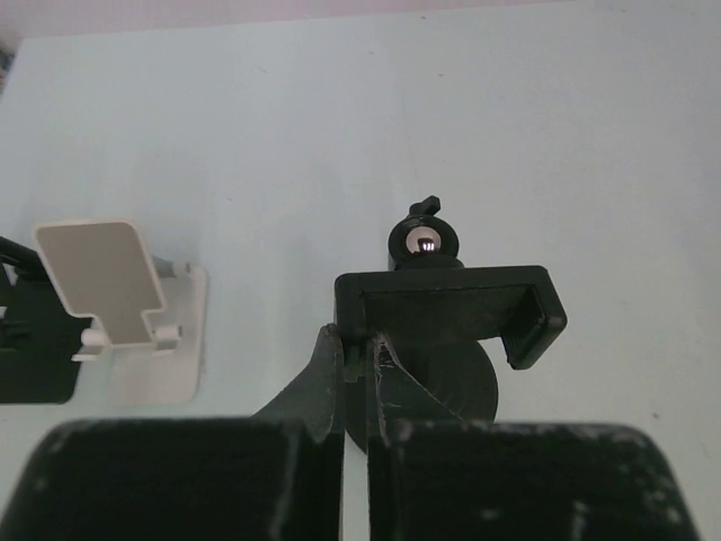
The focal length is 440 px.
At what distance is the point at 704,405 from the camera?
32.4 cm

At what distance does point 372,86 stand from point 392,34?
8.0 centimetres

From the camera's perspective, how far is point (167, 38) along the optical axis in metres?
0.49

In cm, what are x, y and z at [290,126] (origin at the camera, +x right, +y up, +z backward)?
(-7.5, 14.8, -44.3)

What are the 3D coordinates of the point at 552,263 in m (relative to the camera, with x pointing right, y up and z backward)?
(0.161, 0.009, -0.375)

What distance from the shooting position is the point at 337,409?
81mm

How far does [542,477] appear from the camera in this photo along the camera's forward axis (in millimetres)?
31

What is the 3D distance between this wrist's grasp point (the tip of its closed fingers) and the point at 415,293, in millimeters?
22

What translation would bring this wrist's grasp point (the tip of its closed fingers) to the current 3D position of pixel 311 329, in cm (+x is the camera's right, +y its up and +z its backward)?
(-4.1, -2.7, -20.7)

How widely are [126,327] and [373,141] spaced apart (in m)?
0.27

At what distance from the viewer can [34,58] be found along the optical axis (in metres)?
0.49

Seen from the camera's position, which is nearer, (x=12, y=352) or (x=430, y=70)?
(x=12, y=352)

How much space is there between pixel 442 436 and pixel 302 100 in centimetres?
46.9

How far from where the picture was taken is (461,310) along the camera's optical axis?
0.16 metres

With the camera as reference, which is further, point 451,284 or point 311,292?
point 311,292

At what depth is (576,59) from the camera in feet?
1.53

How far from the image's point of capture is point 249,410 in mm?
331

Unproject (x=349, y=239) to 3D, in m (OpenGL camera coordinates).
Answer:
(-0.013, 0.031, -0.390)

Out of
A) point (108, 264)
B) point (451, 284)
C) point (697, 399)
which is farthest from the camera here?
point (697, 399)

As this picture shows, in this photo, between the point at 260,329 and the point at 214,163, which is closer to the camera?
the point at 260,329

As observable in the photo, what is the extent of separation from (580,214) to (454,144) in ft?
0.44

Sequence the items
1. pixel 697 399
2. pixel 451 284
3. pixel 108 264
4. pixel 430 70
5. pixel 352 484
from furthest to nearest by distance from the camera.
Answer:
pixel 430 70 → pixel 697 399 → pixel 108 264 → pixel 451 284 → pixel 352 484

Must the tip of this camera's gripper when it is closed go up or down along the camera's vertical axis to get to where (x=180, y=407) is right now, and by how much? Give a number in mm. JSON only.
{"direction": "down", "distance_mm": 84}

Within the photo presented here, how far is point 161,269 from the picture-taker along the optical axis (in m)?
0.36

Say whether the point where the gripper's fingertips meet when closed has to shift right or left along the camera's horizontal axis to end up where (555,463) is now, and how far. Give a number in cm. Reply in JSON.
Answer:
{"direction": "right", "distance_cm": 1.6}

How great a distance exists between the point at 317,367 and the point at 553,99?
17.61 inches

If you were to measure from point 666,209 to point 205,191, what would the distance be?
42.3 centimetres
